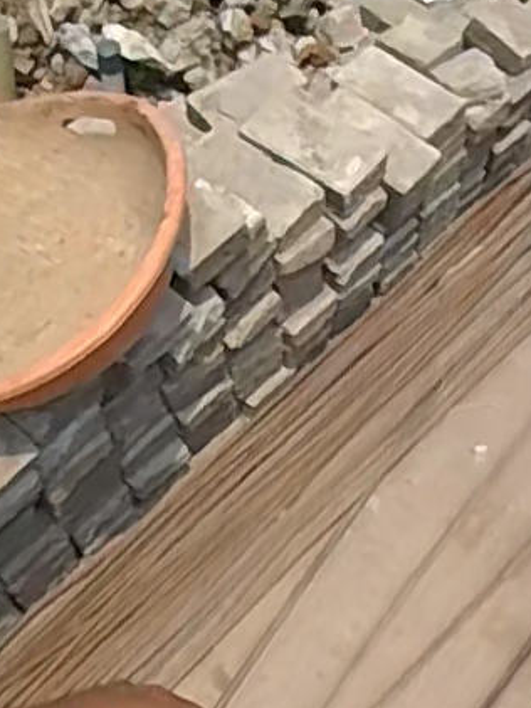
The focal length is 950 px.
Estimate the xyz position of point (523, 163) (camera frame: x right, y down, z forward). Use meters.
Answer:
(0.505, -0.372, 1.817)

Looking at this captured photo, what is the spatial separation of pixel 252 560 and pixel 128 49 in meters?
1.086

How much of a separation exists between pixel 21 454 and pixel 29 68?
1.201 metres

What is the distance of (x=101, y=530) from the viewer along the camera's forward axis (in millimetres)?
1463

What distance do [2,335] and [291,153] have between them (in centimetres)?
49.0

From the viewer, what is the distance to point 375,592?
1476 mm

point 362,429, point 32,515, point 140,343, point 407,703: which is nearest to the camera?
point 140,343

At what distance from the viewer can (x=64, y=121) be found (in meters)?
1.178

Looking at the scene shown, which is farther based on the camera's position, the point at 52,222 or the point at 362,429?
the point at 362,429

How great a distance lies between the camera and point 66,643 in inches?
56.00

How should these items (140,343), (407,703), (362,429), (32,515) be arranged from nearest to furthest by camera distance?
(140,343)
(32,515)
(407,703)
(362,429)

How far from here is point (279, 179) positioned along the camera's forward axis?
1.331 metres

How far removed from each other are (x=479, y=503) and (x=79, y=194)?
2.642 feet

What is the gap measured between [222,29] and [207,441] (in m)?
0.941

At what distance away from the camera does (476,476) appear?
61.67 inches

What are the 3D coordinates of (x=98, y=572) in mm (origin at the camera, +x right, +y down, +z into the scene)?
(-244, 316, 1462)

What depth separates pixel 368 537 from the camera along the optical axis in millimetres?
1509

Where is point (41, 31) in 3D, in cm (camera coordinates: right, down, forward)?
(-48.1, -69.2, 200.1)

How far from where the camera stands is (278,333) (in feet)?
4.867

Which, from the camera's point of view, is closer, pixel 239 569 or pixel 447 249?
pixel 239 569

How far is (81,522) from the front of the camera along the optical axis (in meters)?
1.376

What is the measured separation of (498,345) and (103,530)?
28.61 inches
